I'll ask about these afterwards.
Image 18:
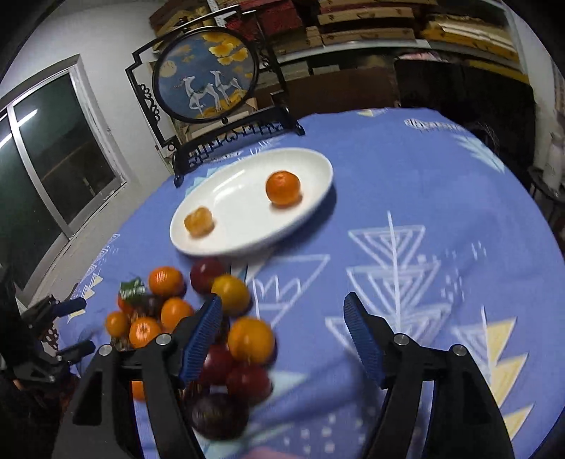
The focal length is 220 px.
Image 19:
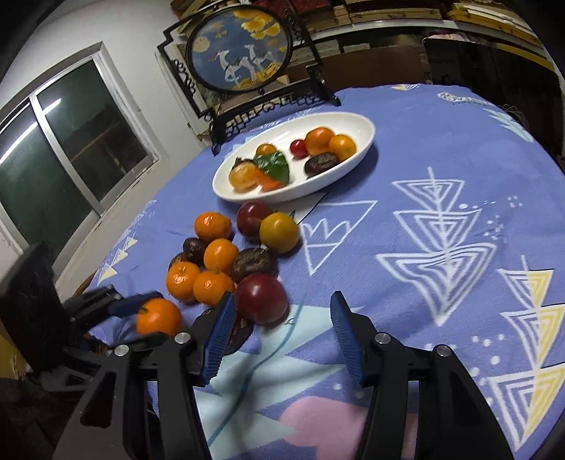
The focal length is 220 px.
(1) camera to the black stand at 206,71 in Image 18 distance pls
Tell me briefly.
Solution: Depth: 0.438 m.
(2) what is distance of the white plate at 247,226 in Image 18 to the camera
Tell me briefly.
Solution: 0.289 m from the camera.
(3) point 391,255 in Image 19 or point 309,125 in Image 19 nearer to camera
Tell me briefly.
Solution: Point 391,255 in Image 19 is closest.
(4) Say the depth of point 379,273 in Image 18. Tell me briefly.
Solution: 0.183 m.
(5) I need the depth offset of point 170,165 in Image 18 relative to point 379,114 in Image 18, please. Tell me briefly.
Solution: Approximately 0.916 m.
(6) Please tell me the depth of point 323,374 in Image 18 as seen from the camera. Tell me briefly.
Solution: The camera is 0.130 m from point 323,374 in Image 18.
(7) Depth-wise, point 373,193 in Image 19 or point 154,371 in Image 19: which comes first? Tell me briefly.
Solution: It looks like point 154,371 in Image 19 is nearer.
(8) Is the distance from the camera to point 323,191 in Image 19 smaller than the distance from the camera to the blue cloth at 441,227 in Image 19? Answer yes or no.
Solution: No.
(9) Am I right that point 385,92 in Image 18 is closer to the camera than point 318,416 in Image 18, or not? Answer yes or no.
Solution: No.
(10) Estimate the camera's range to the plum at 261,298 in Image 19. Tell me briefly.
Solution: I'd say 0.144 m.
